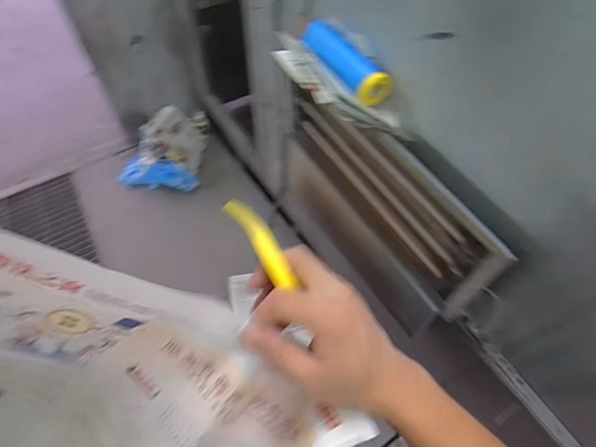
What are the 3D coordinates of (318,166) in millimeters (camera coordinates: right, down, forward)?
(59, -160, 1089)

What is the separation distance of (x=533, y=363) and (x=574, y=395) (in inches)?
3.18

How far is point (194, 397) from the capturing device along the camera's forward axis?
11.69 inches

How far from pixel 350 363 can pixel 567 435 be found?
776 mm

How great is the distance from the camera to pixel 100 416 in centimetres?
31.1

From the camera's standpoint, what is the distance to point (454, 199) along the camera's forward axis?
665 millimetres

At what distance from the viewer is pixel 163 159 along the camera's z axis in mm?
1915

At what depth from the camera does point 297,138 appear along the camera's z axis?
44.55 inches

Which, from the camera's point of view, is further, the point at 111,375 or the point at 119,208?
the point at 119,208

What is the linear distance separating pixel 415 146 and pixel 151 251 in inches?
66.80

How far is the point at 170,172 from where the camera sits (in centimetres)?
187.1

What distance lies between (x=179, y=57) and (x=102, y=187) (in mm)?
746

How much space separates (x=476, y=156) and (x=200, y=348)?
1.935 ft

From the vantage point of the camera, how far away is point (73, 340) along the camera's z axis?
278mm

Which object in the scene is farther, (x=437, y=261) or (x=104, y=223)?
(x=104, y=223)

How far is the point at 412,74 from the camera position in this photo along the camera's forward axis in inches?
29.04

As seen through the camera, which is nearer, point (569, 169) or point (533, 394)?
point (569, 169)

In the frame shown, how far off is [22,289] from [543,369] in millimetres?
872

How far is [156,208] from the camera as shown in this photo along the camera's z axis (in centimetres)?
203.6

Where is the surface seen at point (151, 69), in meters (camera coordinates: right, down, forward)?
(-0.700, -0.730, 1.834)

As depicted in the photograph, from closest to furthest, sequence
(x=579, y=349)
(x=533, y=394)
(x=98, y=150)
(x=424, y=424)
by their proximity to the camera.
1. (x=424, y=424)
2. (x=579, y=349)
3. (x=533, y=394)
4. (x=98, y=150)

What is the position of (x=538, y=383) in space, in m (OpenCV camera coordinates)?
(0.492, 0.327, 0.786)

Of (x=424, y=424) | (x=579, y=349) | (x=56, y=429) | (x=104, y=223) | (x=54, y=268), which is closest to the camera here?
(x=54, y=268)
